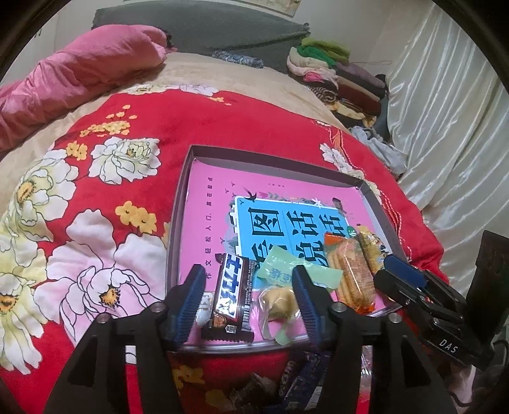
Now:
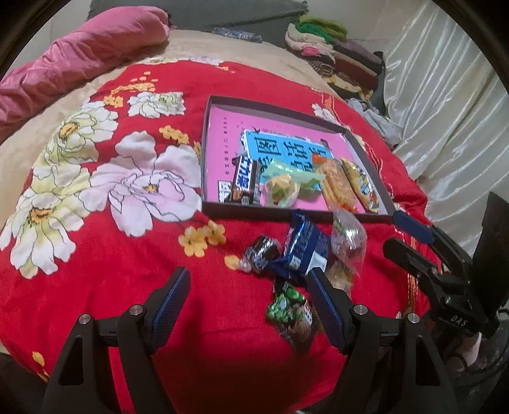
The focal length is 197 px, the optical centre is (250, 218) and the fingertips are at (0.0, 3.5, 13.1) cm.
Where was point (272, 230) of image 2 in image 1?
[265, 365]
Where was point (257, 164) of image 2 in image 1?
[249, 263]
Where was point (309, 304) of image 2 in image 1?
out of view
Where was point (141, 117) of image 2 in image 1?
[99, 182]
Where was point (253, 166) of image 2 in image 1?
[243, 269]
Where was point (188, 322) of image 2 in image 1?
out of view
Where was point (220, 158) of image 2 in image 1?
[200, 250]
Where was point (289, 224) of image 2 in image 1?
[288, 356]
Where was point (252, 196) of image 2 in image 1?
[240, 323]
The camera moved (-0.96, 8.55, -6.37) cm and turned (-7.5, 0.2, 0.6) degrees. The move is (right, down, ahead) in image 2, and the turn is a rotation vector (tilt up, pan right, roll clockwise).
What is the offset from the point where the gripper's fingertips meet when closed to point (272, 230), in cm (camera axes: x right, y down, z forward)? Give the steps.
In image 1: (265, 365)
Lens distortion: too large to triangulate
Depth ≈ 20.1 cm
Right of the camera = (x − centre x) × depth / focal length = (272 − 250) × 20.1 / 197 = 2.2 cm
Down from the camera = (y − centre y) × depth / focal length = (230 − 218) × 20.1 / 197 = 1.2 cm
From the fingertips = (right, down, depth) − fingertips = (2.2, 1.2, 20.1) − (0.0, 3.5, 13.1) = (2.2, -2.3, 7.0) cm
If I closed now, would that point be between the fingertips? no
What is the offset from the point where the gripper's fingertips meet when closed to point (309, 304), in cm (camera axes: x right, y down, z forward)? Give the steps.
In image 1: out of view, so can't triangulate
Depth ≈ 17.0 cm
Right of the camera ≈ 5.6 cm
Down from the camera ≈ 8.3 cm
From the fingertips = (right, down, depth) − fingertips = (5.6, 8.3, 17.0) − (0.0, 3.5, 13.1) = (5.6, 4.8, 3.9) cm
If I closed now, would that point be between the fingertips? no
